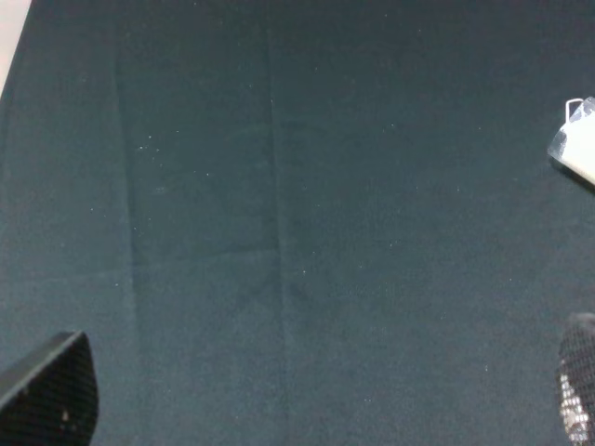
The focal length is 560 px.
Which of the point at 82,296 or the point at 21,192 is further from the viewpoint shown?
the point at 21,192

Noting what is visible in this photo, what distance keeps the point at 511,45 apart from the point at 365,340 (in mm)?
301

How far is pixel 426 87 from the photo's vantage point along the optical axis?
18.76 inches

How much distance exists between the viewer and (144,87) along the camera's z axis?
494mm

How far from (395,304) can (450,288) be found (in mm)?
39

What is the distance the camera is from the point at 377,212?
1.358 ft

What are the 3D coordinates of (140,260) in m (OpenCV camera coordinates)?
(-0.111, 0.029, 0.403)

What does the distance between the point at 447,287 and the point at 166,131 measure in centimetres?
25.4

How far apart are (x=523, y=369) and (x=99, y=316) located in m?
0.274

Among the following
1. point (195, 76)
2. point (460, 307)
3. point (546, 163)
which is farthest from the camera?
point (195, 76)

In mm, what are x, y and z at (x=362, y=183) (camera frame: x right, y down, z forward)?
(50, -28, 428)

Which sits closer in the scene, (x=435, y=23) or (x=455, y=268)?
(x=455, y=268)

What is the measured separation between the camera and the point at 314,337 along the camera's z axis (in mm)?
366

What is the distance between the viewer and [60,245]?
0.413 m

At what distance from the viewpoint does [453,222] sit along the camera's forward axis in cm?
40.6

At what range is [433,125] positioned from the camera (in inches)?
17.90

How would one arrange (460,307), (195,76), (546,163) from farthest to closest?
(195,76)
(546,163)
(460,307)

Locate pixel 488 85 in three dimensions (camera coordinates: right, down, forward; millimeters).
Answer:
(160, -113, 474)

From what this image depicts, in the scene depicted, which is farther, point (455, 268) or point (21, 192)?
point (21, 192)

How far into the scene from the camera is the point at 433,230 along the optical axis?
1.323 feet

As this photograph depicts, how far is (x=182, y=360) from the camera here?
0.363 m

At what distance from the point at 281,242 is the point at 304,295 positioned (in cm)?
4.5

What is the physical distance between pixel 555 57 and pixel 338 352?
1.047 feet
